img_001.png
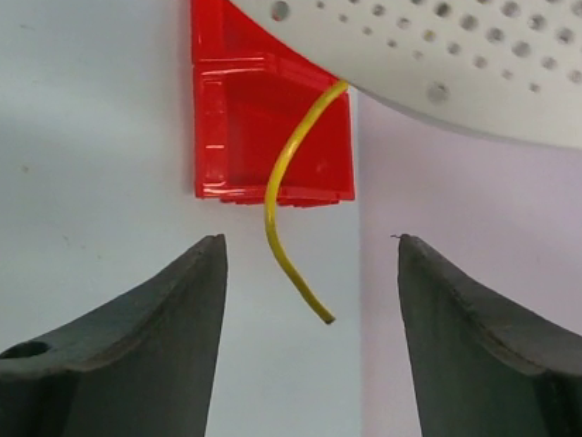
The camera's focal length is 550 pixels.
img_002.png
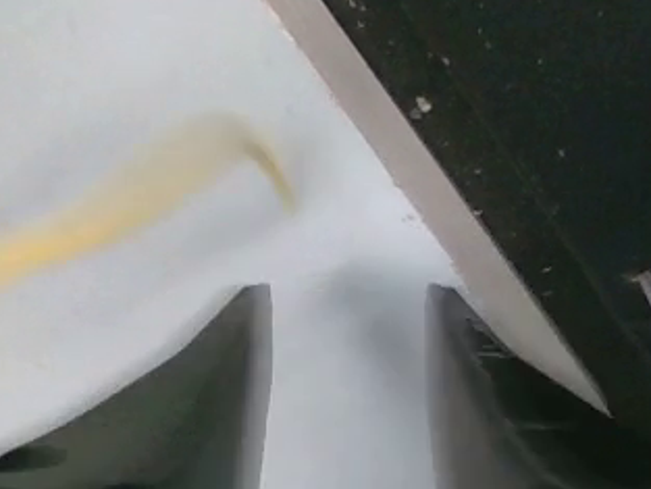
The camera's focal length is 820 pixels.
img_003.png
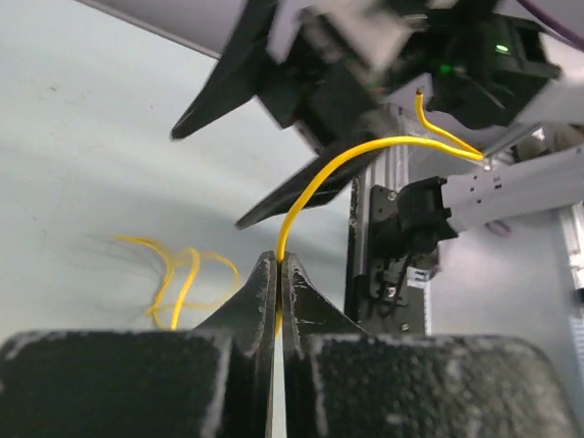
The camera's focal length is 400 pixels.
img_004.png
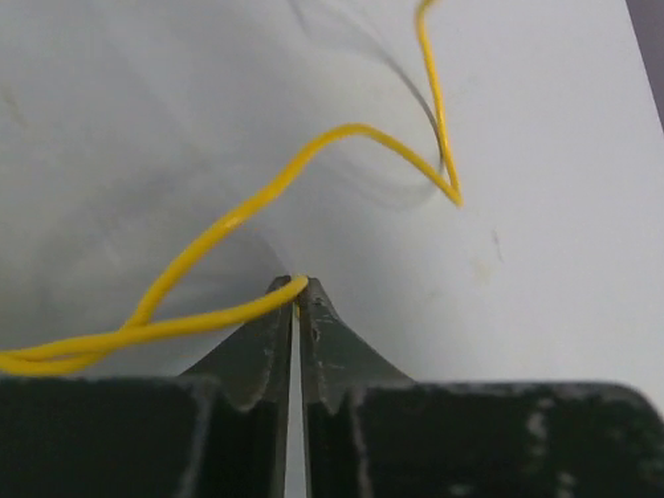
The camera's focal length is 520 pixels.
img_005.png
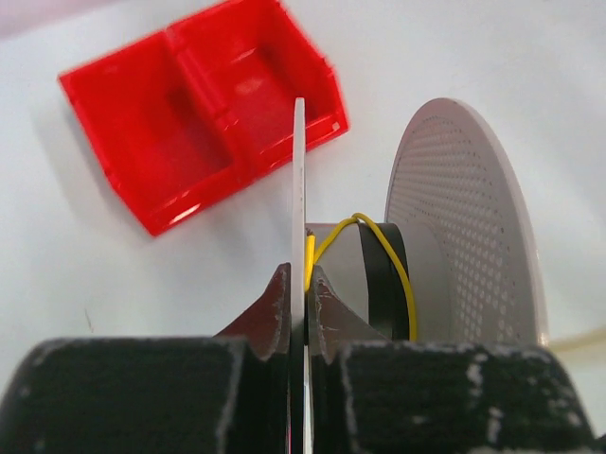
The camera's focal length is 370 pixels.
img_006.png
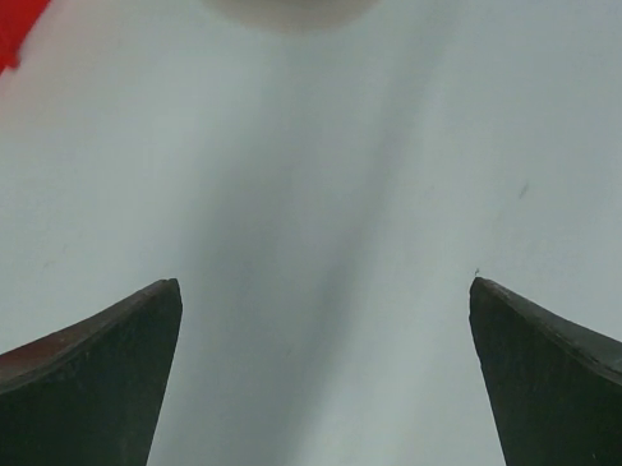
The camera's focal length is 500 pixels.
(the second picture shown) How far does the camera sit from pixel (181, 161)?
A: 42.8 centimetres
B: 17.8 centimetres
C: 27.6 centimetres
B

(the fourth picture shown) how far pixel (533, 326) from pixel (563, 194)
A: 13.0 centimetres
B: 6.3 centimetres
B

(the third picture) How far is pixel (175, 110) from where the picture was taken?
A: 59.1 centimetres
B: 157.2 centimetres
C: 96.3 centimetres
A

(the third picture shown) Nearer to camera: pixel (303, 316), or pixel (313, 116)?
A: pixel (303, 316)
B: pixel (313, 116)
A

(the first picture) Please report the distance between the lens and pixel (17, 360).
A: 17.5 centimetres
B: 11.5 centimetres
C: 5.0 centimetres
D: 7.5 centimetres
D

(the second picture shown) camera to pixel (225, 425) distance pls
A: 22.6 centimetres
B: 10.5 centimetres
B

